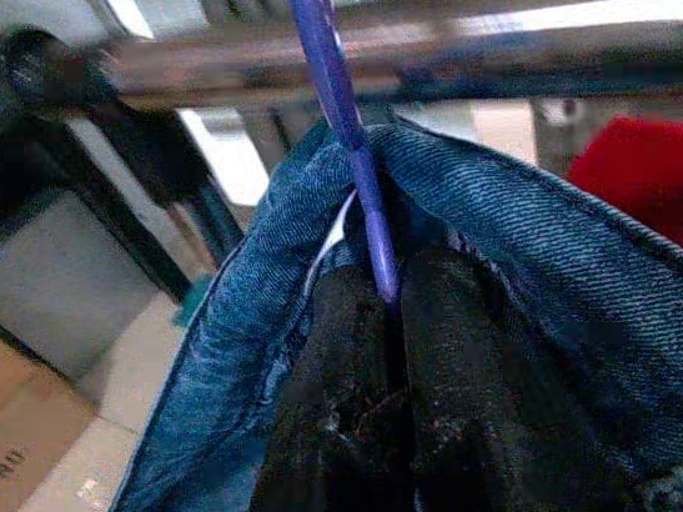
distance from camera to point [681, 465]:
7.3 cm
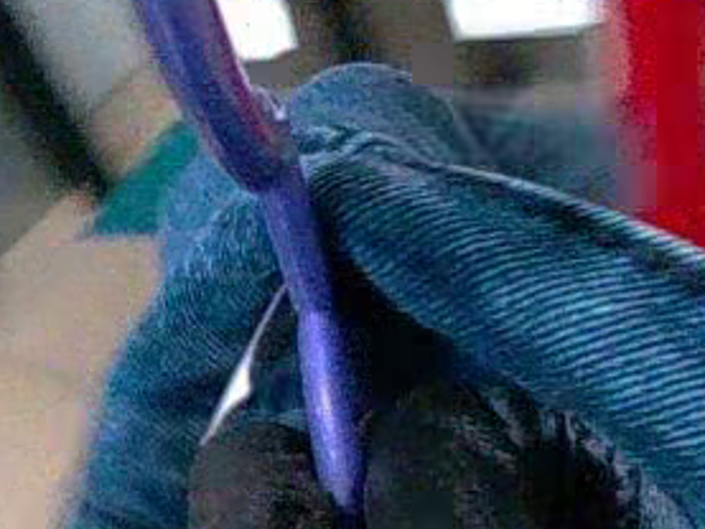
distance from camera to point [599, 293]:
8.4 cm
